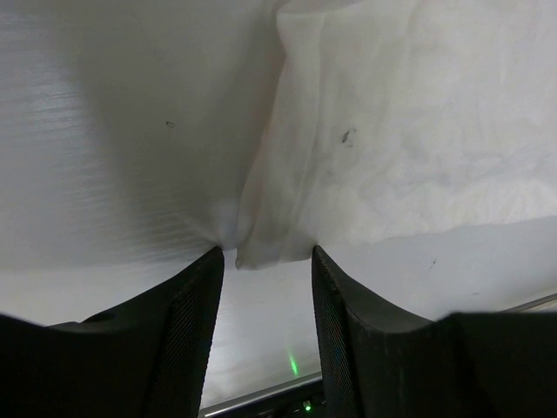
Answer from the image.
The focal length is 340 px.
teleop check: sideways distance from claw to the fabric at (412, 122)?
A. 2.1 inches to the left
B. 2.1 inches to the right

B.

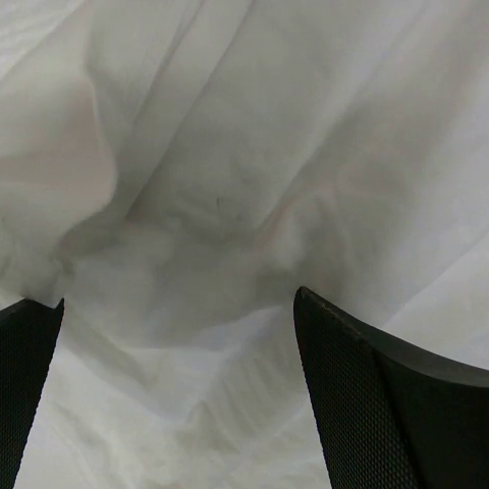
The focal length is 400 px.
teleop check: sideways distance from claw to the fabric at (181, 162)? Use inches.

0.1 inches to the right.

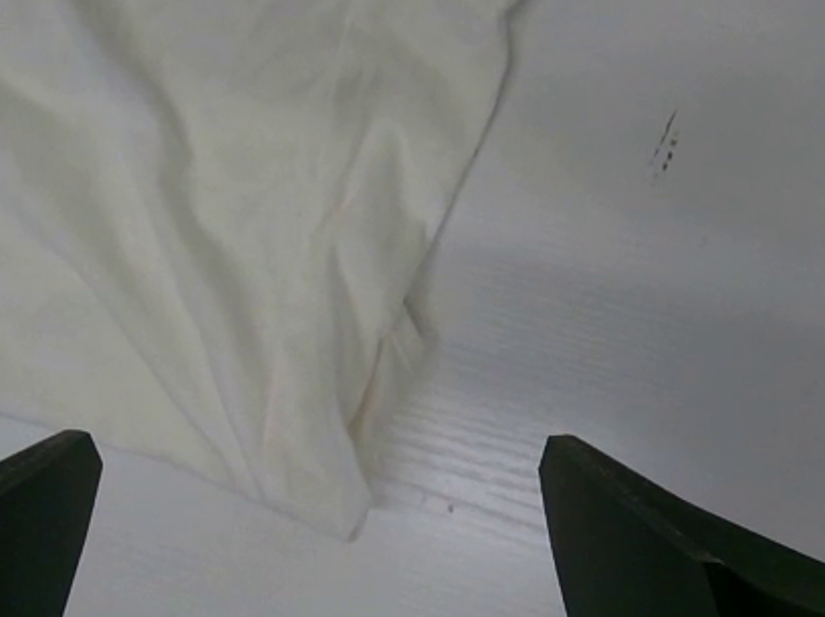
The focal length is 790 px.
teleop check: sideways distance from claw to the fabric at (93, 152)?
A. 2.9 inches to the right
B. 2.9 inches to the left

B.

